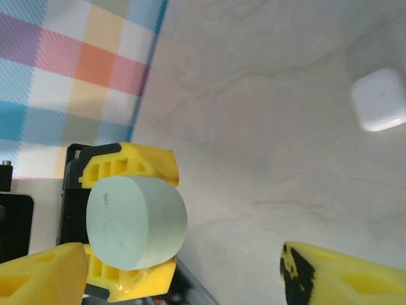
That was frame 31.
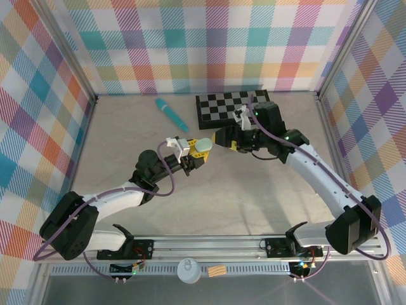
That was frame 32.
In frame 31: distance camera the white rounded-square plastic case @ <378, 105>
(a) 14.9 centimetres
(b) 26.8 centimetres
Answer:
(b)
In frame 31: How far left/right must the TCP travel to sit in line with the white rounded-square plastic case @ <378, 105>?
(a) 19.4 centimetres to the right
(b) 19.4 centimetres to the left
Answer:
(a)
